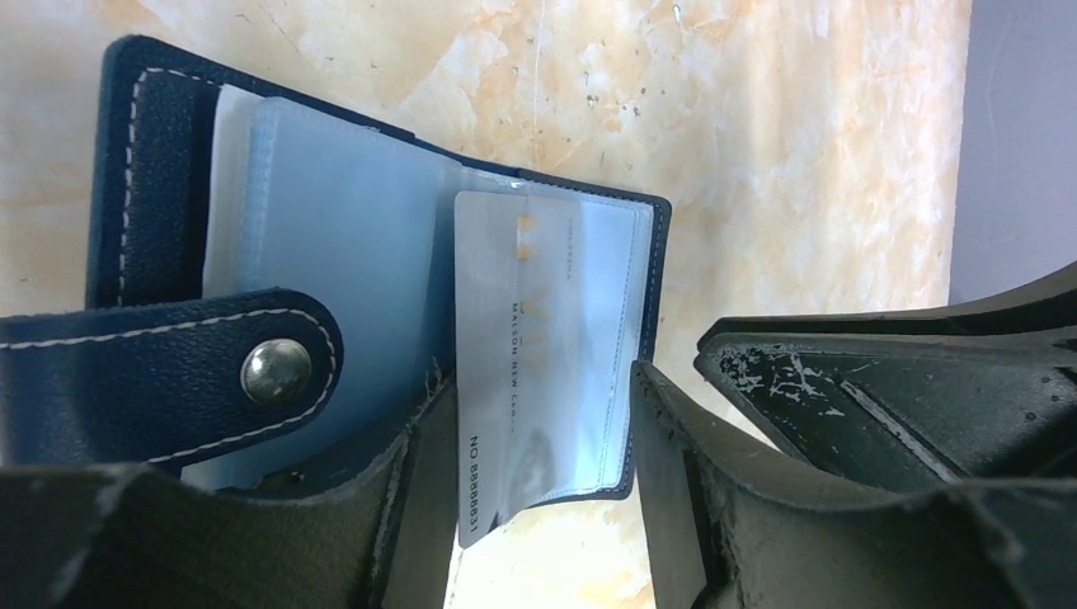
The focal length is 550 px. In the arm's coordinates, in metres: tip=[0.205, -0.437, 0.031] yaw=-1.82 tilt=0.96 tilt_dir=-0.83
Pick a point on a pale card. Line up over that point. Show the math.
Pale card: at (534, 292)
Where the gripper would land: (539, 373)
Gap right in the picture ≈ -0.003 m
Gap up in the picture ≈ 0.022 m
Picture right, in the arm's axes = (cos(yaw), sin(yaw)) = (cos(-1.82), sin(-1.82)) = (-0.247, -0.969)
Picture up, in the arm's axes = (-sin(yaw), cos(yaw)) = (0.969, -0.247)
Move = gap right · picture right + gap up · picture up = -0.003 · (-0.247, -0.969) + 0.022 · (0.969, -0.247) = (0.022, -0.003) m
New position = tip + move = (0.205, -0.437) + (0.022, -0.003) = (0.227, -0.440) m
Length of the move = √(0.022² + (-0.003)²) = 0.022 m
Lined up before the move (within 0.02 m)? 0.022 ≥ 0.02, so no
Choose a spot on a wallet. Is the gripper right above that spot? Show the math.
Wallet: at (140, 166)
Where the gripper would land: (539, 373)
Gap right in the picture ≈ -0.087 m
Gap up in the picture ≈ 0.047 m
Picture right, in the arm's axes = (cos(yaw), sin(yaw)) = (cos(-1.82), sin(-1.82)) = (-0.247, -0.969)
Picture up, in the arm's axes = (-sin(yaw), cos(yaw)) = (0.969, -0.247)
Move = gap right · picture right + gap up · picture up = -0.087 · (-0.247, -0.969) + 0.047 · (0.969, -0.247) = (0.067, 0.073) m
New position = tip + move = (0.205, -0.437) + (0.067, 0.073) = (0.272, -0.364) m
Length of the move = √(0.067² + 0.073²) = 0.099 m
Lined up (within 0.02 m)? 0.099 ≥ 0.02, so no
